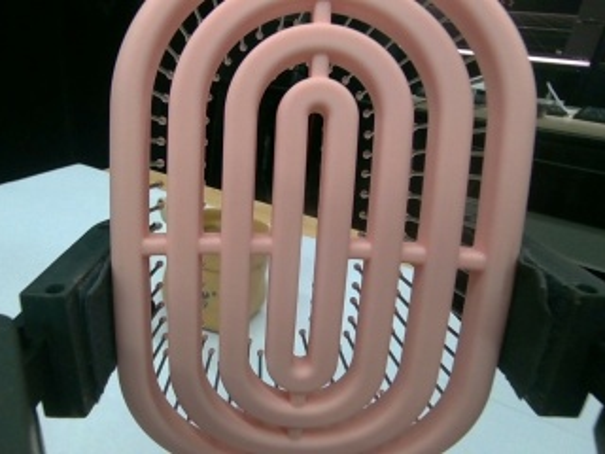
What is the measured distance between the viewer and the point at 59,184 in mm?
538

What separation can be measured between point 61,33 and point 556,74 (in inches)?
65.12

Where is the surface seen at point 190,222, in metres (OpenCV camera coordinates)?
(-0.020, -0.001, 0.072)

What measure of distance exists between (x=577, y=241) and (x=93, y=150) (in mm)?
1783

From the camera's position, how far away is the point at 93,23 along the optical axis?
1263 millimetres

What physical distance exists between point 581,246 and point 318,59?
182.0cm

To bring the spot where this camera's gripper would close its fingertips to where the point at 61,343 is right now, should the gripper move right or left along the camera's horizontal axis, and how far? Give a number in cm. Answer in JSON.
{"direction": "left", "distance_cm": 3.6}

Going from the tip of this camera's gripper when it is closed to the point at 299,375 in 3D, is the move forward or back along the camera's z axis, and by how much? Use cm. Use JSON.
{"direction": "back", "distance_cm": 3.5}

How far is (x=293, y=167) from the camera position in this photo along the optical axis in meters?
0.071

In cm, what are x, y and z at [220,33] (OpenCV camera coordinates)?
(-1.4, -3.3, 6.9)

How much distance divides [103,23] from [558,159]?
163.5 cm

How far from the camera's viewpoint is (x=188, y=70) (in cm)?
6.9

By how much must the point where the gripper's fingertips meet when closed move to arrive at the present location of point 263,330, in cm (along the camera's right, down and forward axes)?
(-2.9, 7.5, 21.1)

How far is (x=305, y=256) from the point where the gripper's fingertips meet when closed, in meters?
0.337

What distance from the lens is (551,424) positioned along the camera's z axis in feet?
0.922

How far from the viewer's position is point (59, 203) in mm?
487

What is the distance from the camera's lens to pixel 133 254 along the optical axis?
7.3cm

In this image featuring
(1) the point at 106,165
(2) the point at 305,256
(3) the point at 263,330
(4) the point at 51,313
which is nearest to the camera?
(4) the point at 51,313

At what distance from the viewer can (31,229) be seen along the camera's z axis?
0.419 m

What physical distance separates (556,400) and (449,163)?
4.4 cm

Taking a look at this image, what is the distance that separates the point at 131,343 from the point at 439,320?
0.189 feet

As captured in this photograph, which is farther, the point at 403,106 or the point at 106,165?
the point at 106,165

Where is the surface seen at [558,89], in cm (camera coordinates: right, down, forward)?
(90.3, -48.7, 154.0)

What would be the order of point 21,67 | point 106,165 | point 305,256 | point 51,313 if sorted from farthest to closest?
1. point 106,165
2. point 21,67
3. point 305,256
4. point 51,313

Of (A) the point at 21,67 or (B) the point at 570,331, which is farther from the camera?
(A) the point at 21,67

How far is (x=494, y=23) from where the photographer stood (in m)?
0.073

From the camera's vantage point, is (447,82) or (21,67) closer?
(447,82)
